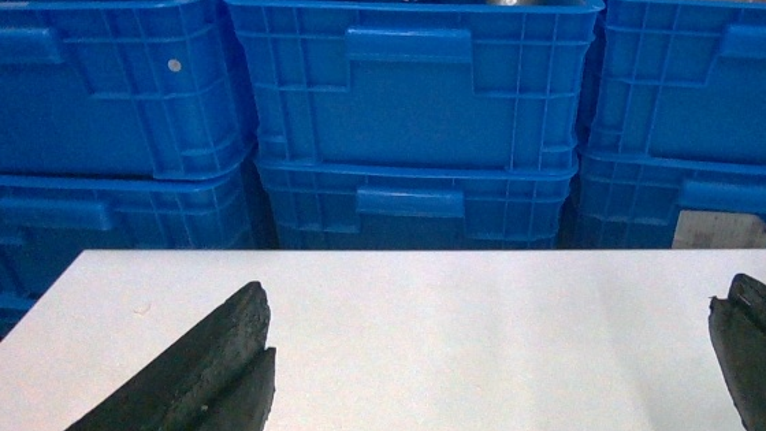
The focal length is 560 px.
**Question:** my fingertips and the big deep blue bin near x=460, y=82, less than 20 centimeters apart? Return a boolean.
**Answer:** false

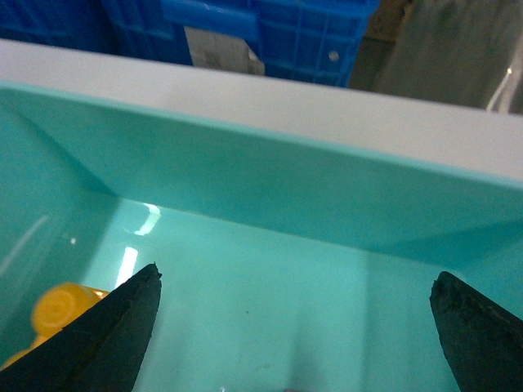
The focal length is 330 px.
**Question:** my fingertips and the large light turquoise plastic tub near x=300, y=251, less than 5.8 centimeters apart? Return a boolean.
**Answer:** false

